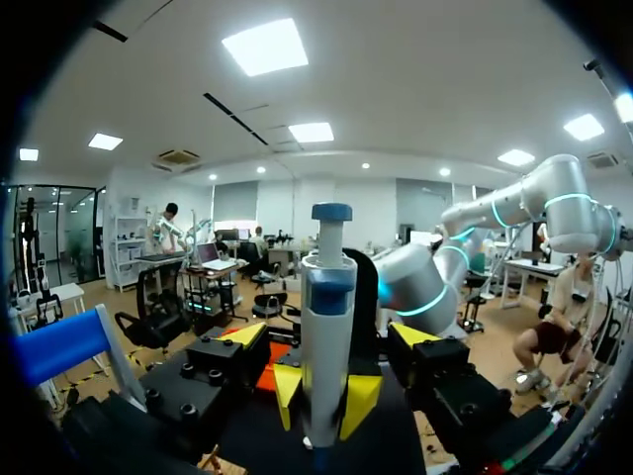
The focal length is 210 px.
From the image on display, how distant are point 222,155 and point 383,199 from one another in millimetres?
3922

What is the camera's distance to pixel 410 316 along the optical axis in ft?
1.031

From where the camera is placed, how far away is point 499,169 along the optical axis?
311.3 centimetres

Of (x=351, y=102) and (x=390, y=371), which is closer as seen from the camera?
(x=390, y=371)

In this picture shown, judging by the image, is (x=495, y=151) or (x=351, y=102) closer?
(x=351, y=102)

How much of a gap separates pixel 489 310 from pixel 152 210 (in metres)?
6.902

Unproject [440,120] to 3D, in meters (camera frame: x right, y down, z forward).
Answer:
(1.499, -1.677, 2.091)

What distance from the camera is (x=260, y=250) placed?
4.234 metres

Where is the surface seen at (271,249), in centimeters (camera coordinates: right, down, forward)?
(-107.3, 4.5, 400.2)

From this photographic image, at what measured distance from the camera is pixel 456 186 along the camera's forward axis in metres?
4.845

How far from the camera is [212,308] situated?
2.313 m

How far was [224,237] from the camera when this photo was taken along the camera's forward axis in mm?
5393

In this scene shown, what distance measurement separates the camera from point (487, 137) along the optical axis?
83.32 inches

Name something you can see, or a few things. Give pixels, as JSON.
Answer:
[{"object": "pipette", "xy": [326, 336]}]

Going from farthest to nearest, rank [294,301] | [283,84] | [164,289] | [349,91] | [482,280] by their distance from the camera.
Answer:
[294,301], [482,280], [349,91], [283,84], [164,289]

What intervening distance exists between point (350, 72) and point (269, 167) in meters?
3.270

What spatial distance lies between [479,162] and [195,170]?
19.779 feet

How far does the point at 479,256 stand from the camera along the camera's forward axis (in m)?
1.969
